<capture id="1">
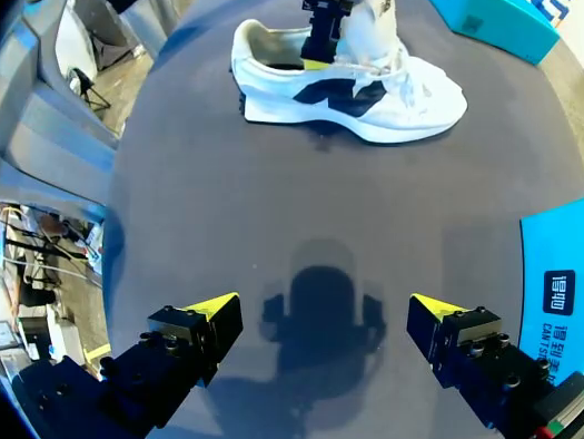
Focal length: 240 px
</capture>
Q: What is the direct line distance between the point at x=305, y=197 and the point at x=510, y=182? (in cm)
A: 29.7 cm
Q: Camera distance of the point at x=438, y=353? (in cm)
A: 6.9 cm
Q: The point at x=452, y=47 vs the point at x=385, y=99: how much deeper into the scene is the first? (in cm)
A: 5.7 cm
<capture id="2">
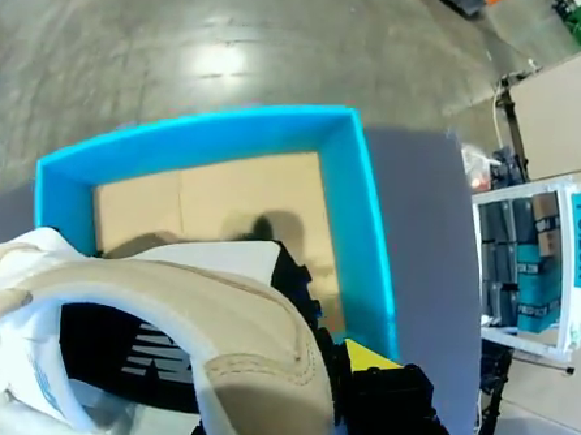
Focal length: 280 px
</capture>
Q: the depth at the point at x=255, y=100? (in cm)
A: 124.4 cm
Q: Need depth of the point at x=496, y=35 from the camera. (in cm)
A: 187.3 cm
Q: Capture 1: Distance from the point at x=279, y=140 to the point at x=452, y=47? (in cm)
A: 38.6 cm
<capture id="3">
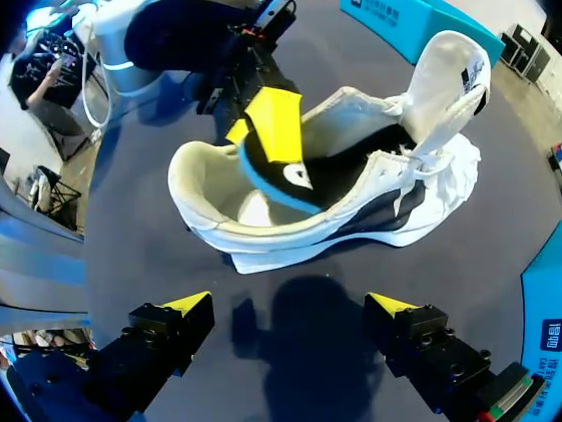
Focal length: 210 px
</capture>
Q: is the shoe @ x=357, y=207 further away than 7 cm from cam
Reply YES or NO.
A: YES
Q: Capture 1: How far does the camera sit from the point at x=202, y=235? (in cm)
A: 27.0 cm
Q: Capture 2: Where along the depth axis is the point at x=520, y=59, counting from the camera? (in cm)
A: 193.3 cm
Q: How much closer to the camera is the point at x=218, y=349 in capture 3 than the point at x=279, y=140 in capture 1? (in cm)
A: 10.7 cm
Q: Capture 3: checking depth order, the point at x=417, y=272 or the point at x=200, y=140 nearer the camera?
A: The point at x=417, y=272
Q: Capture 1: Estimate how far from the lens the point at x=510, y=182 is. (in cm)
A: 22.3 cm
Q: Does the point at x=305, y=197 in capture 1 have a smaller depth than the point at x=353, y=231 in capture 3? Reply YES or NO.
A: NO
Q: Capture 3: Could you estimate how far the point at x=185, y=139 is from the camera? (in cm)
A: 25.9 cm
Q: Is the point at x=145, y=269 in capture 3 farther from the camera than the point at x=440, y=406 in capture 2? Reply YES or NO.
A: NO
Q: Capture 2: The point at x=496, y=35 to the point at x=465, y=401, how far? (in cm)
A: 341.4 cm
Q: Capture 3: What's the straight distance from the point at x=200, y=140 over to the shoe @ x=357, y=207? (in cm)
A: 22.6 cm
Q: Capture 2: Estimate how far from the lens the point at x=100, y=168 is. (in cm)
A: 28.7 cm
